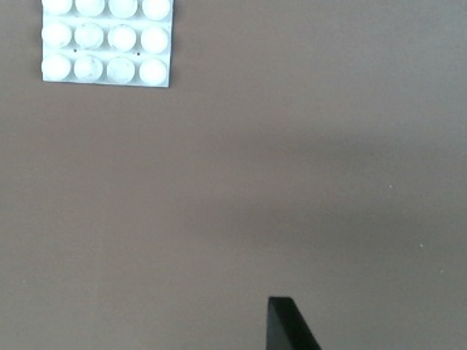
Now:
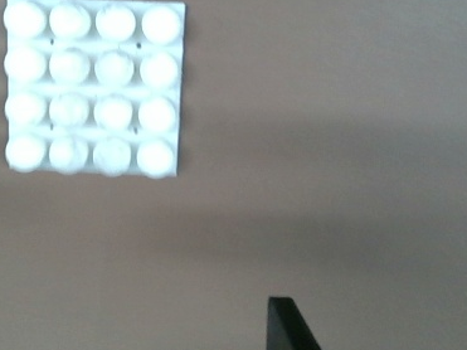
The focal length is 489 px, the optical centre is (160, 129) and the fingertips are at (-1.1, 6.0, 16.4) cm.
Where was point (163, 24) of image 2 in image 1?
out of view
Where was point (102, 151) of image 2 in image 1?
[113, 66]
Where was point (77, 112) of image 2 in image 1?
[95, 37]
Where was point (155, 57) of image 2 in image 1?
out of view
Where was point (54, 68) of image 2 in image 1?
[79, 4]
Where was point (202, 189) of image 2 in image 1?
[189, 103]
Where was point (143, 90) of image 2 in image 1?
[144, 21]
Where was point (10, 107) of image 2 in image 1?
[45, 33]
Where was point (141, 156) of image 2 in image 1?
[142, 71]
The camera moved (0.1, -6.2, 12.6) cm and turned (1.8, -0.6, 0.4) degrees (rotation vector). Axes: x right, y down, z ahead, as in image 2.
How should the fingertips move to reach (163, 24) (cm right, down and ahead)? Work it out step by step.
In image 1: out of view, so can't triangulate
Depth ≈ 33.6 cm
Right of the camera = (x - centre x) · depth / focal length = (163 - 160) · 33.6 / 489 = 0.2 cm
Down from the camera = (y - centre y) · depth / focal length = (24 - 129) · 33.6 / 489 = -7.2 cm
From the fingertips = (right, down, depth) - fingertips = (0.2, -7.2, 33.6) - (-1.1, 6.0, 16.4) = (1.3, -13.2, 17.2) cm
Is that point where the fingertips would close? no
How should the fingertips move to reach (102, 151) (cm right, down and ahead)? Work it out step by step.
In image 1: (113, 66)
Lens distortion: small
Without the rotation = (113, 66) rotated by (-1.8, 0.6, -0.4) degrees = (118, 82)
Parallax in y = 82 - 151 = -69 px
Pixels from centre = 82 - 129 = -47 px
Depth = (focal length · move down - pixels from centre · move ahead) / parallax = (489 · (-6.2) - (-47) · 12.6) / (-69) = (-3031.8 - (-592.2)) / (-69) = -2439.6 / (-69) = 35.4 cm
Right of the camera = (x - centre x) · depth / focal length = (102 - 160) · 35.4 / 489 = -4.2 cm
Down from the camera = (y - centre y) · depth / focal length = (151 - 129) · 35.4 / 489 = 1.6 cm
From the fingertips = (right, down, depth) - fingertips = (-4.2, 1.6, 35.4) - (-1.1, 6.0, 16.4) = (-3.1, -4.4, 19.0) cm
Is that point where the fingertips would close? no
